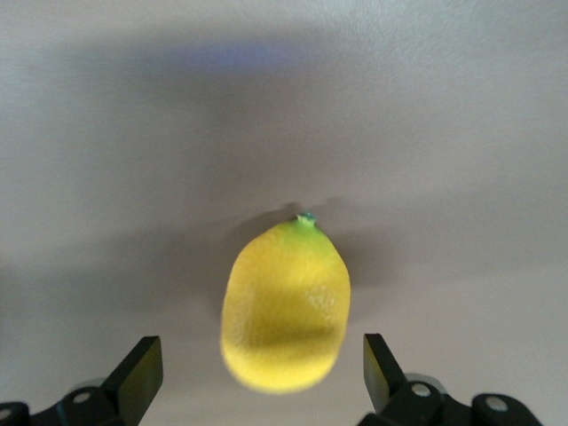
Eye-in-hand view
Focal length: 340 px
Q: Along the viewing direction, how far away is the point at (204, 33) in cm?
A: About 15.0 centimeters
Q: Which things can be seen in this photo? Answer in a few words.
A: A fruit, two black gripper fingers, a pale surface
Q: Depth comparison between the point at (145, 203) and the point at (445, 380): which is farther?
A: The point at (445, 380)
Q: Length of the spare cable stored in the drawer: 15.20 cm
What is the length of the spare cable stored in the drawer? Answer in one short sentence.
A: The spare cable is 15.20 cm long.
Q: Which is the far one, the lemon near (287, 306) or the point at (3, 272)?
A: The point at (3, 272)
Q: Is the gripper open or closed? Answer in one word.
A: Open
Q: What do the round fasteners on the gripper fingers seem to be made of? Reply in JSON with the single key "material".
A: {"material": "metal"}
